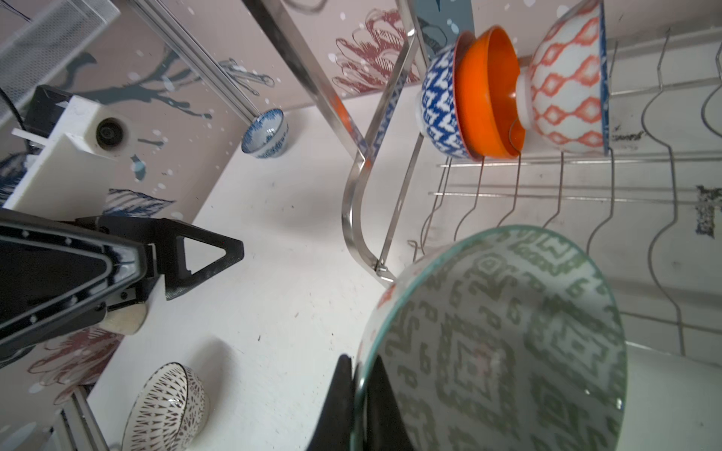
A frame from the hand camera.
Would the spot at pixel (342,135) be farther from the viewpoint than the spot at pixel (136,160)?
no

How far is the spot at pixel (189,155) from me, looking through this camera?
approx. 668 millimetres

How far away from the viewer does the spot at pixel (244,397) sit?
approx. 338 millimetres

